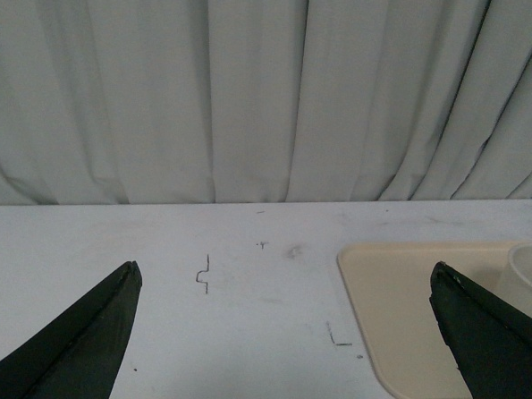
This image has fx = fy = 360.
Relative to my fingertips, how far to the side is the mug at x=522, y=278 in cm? 24.7cm right
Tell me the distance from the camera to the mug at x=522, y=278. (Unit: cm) 32.6cm
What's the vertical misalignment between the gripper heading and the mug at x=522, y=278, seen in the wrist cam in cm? 16.4cm down
